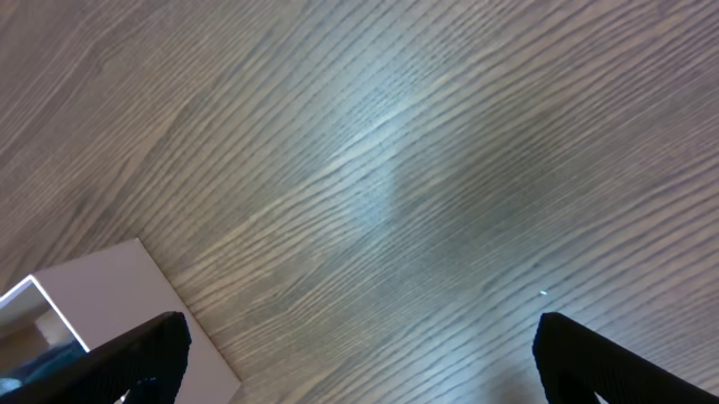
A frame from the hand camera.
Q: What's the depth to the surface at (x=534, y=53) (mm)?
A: Roughly 278 mm from the viewpoint.
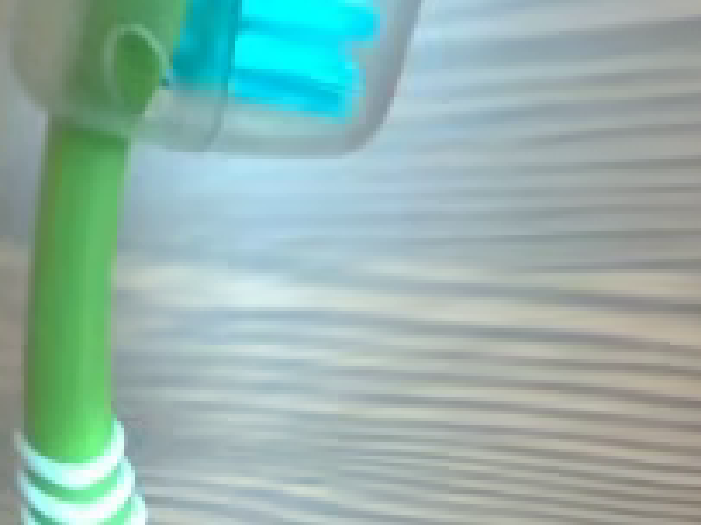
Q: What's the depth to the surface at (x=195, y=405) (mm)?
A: Roughly 253 mm from the viewpoint.
